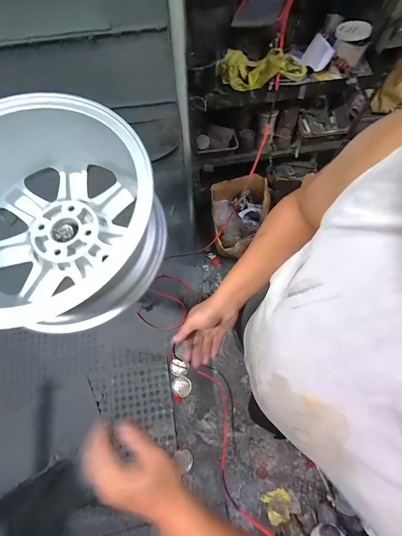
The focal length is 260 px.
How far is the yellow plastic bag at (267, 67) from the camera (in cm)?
100.2
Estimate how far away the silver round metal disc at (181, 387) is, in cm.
133.7
